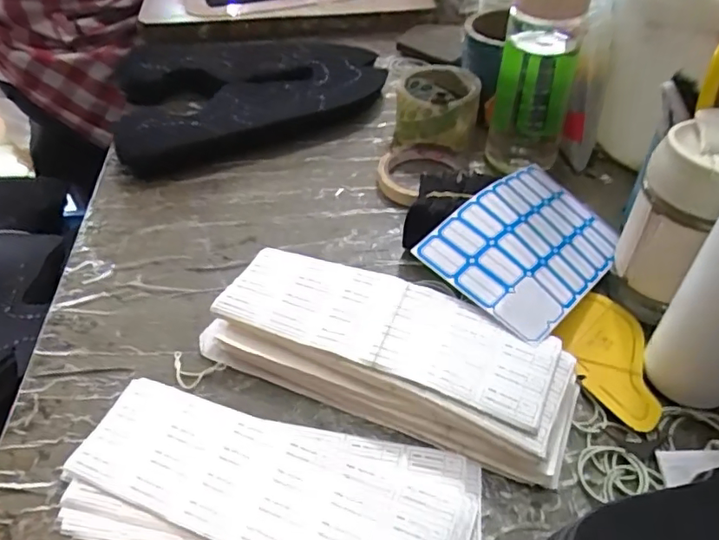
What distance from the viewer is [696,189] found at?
36.8cm

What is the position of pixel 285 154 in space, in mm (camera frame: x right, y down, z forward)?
(-84, -131, 646)

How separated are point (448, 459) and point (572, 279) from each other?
17.9 centimetres

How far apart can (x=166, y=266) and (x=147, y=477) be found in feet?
0.676

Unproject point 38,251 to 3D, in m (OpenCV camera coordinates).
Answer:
(-0.364, -0.021, 0.641)

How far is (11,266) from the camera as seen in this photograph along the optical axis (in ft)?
2.036

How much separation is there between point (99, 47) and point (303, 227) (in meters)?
0.581

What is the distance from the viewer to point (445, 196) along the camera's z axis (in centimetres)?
50.8

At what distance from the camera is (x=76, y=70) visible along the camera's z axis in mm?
895

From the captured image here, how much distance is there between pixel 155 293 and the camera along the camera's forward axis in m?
0.501

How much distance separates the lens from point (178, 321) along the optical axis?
0.478 m

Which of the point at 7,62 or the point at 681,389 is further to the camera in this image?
the point at 7,62

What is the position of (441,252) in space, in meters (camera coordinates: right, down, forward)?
(0.066, -0.014, 0.451)

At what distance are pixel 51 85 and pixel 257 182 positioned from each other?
522 mm

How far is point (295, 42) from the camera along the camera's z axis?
811 mm

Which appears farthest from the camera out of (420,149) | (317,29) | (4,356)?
(317,29)

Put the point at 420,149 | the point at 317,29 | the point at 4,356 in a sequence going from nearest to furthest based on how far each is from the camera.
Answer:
the point at 4,356
the point at 420,149
the point at 317,29

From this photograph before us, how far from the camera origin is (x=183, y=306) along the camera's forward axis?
0.490 metres

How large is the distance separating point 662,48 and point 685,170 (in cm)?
19.2

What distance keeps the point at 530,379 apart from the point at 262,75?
1.655 feet

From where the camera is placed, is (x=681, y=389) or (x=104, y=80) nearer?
(x=681, y=389)

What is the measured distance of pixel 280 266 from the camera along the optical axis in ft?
1.561

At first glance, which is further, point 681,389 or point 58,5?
point 58,5
